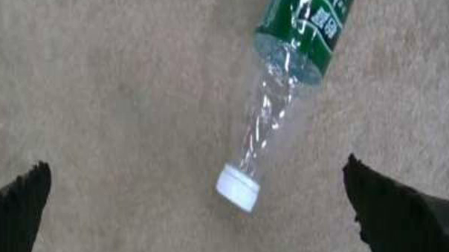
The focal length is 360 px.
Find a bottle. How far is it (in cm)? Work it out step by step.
Location: (296, 34)
Opposite edges: (253, 49), (322, 76)
Size in the image = √((322 − 253)² + (76 − 49)²) = 74 px
Real size ≈ 5.5 cm
Distance from the camera = focal length × real size ÷ size in the image = 360 × 5.5 ÷ 74 = 26.8 cm
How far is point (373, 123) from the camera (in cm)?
31.3
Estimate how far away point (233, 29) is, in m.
0.32
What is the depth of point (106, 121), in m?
0.32
